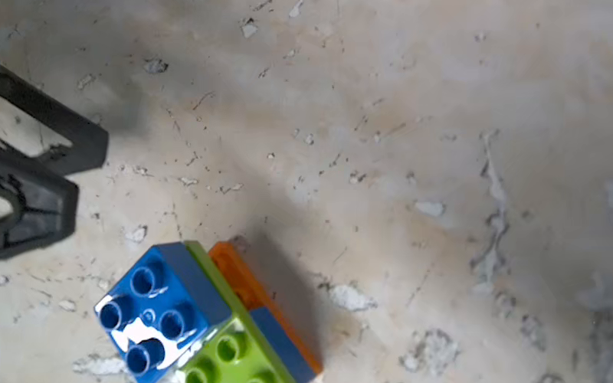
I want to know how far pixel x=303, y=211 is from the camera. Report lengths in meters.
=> approx. 0.218 m
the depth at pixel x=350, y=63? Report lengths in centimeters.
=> approx. 21.7 cm
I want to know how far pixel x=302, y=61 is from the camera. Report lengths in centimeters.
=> approx. 22.3 cm
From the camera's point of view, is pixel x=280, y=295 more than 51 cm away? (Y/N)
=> N
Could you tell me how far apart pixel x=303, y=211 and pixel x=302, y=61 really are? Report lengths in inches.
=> approx. 2.4 in
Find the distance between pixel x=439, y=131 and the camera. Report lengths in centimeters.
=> approx. 20.5 cm
